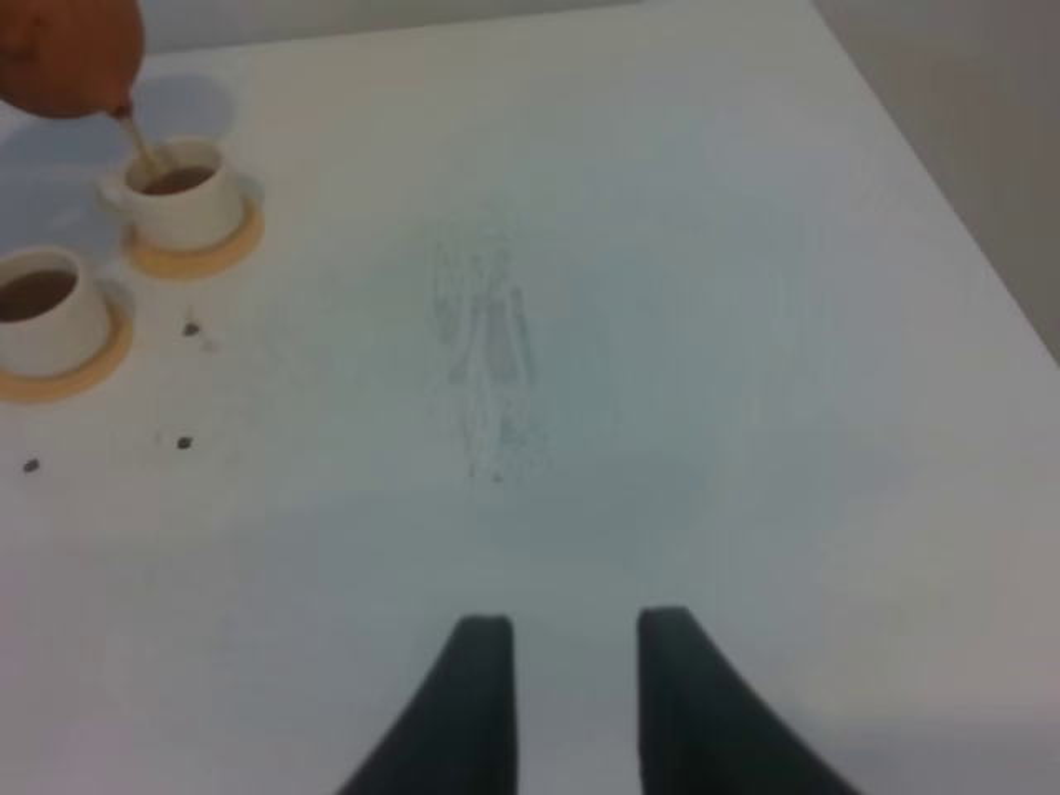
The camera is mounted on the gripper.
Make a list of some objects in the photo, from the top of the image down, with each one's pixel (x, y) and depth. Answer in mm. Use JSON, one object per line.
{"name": "white coffee cup", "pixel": [204, 216], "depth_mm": 507}
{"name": "round wooden coaster", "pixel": [148, 259], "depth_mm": 524}
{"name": "white coffee cup", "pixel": [37, 340], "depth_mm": 445}
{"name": "round wooden coaster", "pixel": [111, 365], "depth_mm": 478}

